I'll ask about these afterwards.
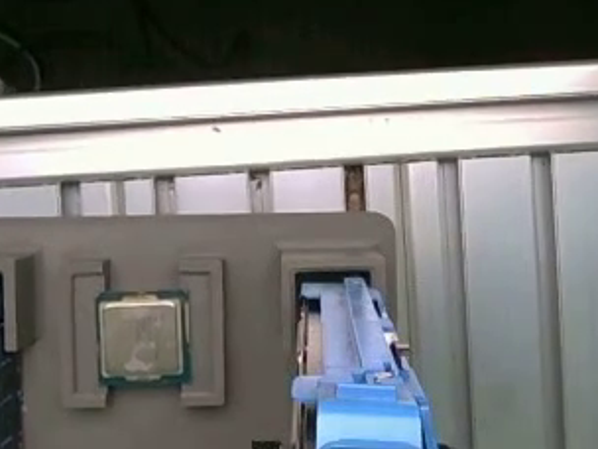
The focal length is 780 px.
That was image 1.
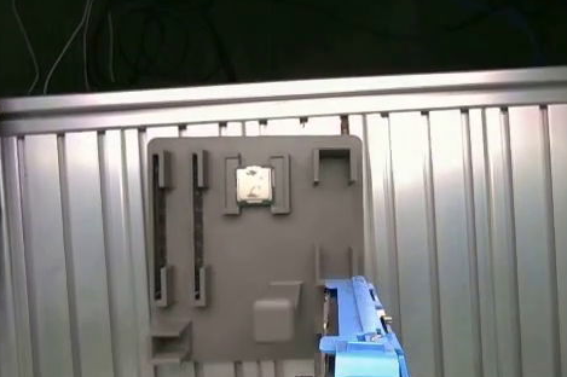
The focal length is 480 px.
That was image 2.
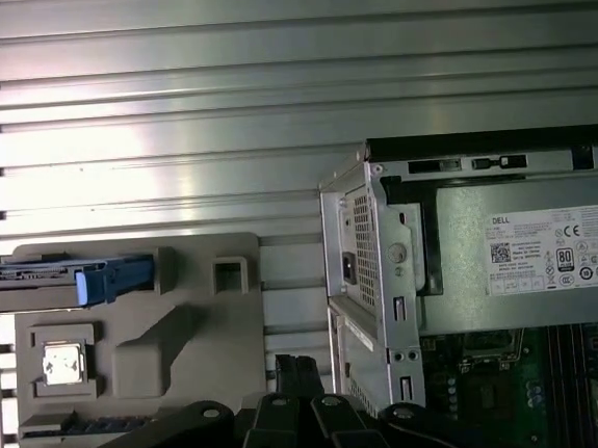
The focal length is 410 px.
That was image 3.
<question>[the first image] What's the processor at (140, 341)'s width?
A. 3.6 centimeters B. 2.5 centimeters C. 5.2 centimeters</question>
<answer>A</answer>
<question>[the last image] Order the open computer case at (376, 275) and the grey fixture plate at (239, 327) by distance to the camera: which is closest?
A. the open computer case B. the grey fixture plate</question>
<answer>A</answer>
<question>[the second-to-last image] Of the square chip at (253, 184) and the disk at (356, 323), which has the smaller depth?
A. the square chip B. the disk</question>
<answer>B</answer>
